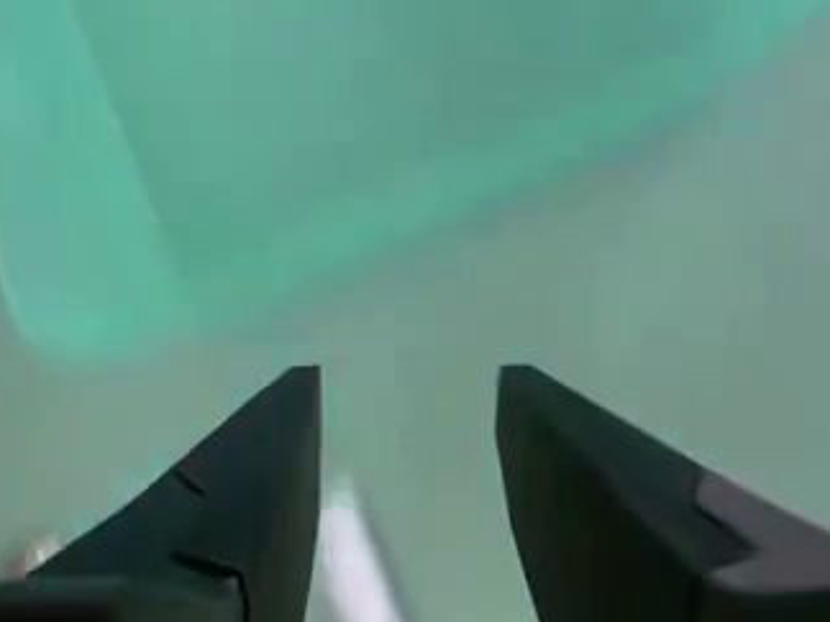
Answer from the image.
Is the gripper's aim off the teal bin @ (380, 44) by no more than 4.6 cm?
Yes.
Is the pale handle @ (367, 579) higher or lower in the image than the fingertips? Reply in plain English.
In the image, the pale handle @ (367, 579) appears lower than the fingertips.
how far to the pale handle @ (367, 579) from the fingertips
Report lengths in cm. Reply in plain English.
The distance from the fingertips to the pale handle @ (367, 579) is 13.6 cm.
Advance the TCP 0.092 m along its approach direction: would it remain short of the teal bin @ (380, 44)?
Yes.
